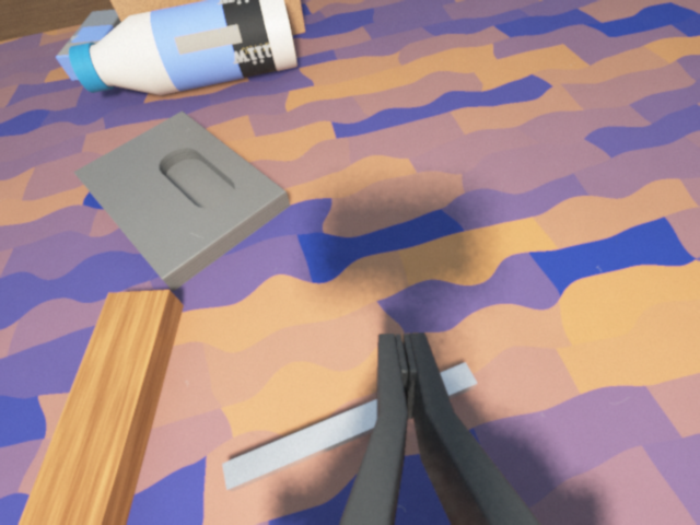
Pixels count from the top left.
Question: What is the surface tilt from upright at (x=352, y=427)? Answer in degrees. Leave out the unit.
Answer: 90

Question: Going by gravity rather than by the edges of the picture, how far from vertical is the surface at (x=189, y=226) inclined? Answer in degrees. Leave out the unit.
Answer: 90

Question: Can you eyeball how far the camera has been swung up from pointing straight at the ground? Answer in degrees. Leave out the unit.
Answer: 35

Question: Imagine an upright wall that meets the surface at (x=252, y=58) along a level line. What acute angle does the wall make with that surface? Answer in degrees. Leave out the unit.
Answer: 8

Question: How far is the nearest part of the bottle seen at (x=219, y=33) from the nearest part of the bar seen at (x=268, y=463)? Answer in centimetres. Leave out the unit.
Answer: 23.5

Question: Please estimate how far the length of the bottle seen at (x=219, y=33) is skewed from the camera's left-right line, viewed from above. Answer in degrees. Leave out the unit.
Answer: 13

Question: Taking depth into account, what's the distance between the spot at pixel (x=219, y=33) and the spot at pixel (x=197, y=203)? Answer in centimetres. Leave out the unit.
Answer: 12.1

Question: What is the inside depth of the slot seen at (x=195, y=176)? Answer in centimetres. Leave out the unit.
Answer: 0.9

